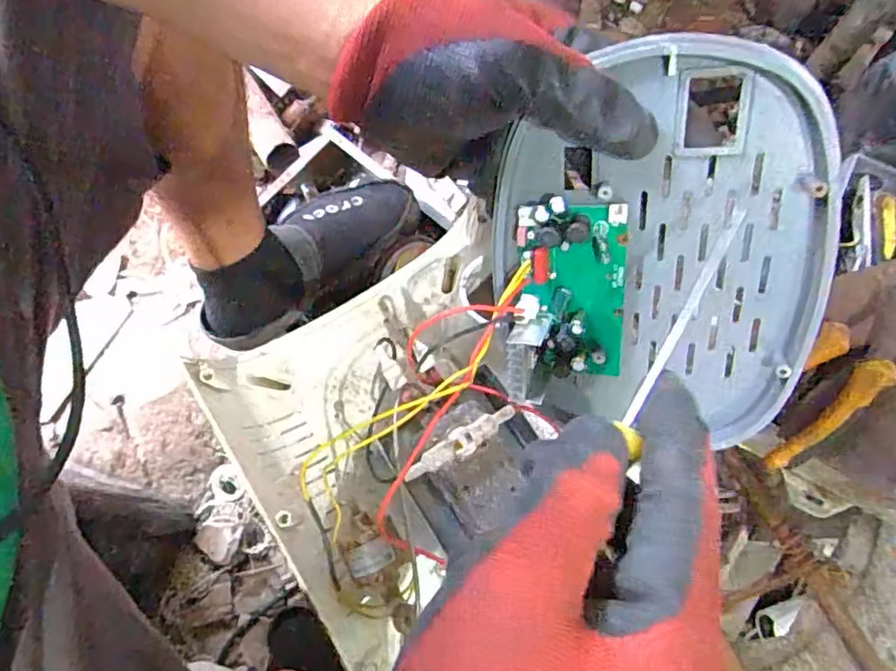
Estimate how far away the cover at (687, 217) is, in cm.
27.2
